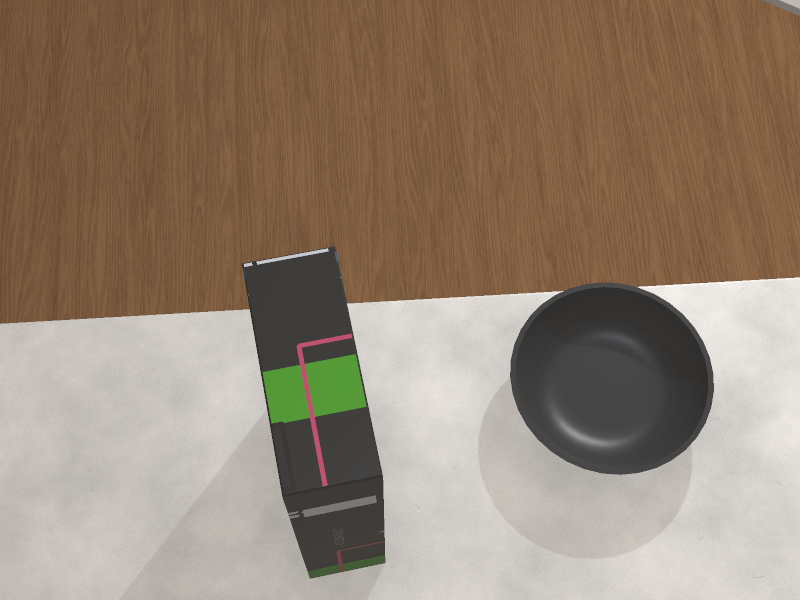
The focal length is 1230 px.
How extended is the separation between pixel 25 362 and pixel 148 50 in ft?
3.777

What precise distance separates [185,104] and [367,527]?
1259mm

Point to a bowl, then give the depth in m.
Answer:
(612, 378), 0.688 m

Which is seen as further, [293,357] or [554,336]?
[554,336]

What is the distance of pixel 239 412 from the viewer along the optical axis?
26.89 inches

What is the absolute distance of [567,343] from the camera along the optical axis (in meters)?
0.695

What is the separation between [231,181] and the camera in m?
1.682

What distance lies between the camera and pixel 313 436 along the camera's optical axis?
1.621 ft

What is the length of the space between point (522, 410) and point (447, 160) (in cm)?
106.9

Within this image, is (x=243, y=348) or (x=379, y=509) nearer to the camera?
(x=379, y=509)

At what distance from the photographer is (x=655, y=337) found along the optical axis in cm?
69.2

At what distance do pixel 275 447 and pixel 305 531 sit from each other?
7.0cm

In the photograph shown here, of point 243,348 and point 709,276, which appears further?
point 709,276

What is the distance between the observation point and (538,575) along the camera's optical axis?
64.9 centimetres

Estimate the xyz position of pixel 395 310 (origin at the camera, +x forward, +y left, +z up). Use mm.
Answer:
(708, 3, -6)

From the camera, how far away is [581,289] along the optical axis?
0.686 m

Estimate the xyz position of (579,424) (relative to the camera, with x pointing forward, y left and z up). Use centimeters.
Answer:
(67.7, -9.9, -6.9)

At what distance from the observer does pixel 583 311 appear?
69.4 centimetres
